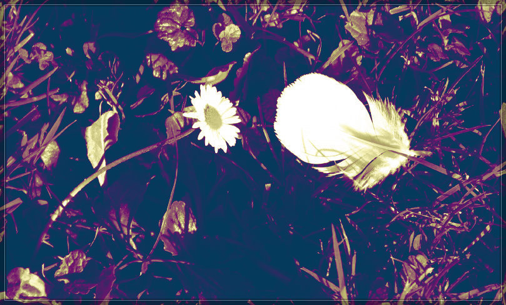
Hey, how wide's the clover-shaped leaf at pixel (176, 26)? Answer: ~1.5 cm
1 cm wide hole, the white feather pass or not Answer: no
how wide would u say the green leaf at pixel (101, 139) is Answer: ~1.0 cm
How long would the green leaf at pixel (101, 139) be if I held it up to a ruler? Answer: ~2.3 cm
